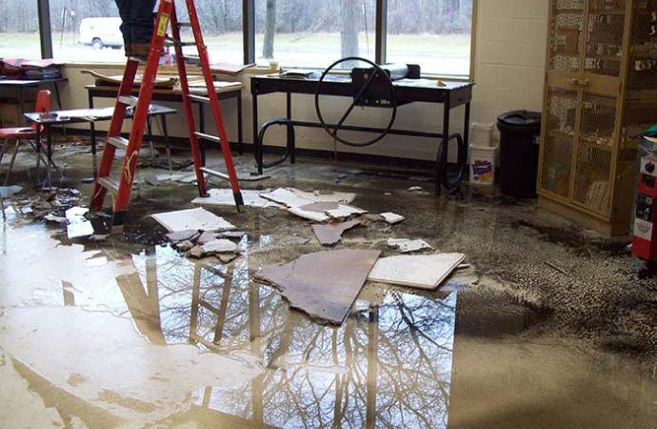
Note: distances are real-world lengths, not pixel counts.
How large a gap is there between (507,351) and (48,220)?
11.1 ft

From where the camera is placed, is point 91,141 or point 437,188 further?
point 91,141

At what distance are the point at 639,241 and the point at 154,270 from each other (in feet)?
9.31

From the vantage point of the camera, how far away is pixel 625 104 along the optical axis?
4562 mm

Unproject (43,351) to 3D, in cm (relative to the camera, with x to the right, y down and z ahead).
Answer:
(-125, 60, 314)

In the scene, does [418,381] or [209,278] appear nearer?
[418,381]

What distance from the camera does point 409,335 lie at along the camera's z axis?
333cm

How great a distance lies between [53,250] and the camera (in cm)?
444

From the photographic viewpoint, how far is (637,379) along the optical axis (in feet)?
9.61

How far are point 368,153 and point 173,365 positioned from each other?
4307 millimetres

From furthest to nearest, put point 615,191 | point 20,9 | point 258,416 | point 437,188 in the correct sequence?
1. point 20,9
2. point 437,188
3. point 615,191
4. point 258,416

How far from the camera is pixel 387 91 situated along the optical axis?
567 cm

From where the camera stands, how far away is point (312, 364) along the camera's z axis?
304 cm

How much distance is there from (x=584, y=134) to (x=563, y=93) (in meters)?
0.41

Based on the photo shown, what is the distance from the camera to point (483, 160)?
6.11 metres

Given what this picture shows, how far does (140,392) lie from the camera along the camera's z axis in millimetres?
2809

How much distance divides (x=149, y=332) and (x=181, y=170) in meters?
3.55

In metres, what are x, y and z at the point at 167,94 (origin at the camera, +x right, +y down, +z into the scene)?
(-1.61, -1.19, 7.16)

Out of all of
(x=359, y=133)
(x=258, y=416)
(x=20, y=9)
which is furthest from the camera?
(x=20, y=9)

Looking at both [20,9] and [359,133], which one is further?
[20,9]

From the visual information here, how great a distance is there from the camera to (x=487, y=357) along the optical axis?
122 inches

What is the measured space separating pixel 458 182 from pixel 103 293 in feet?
10.6

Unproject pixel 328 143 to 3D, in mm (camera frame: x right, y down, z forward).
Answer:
(5, -707, 7160)
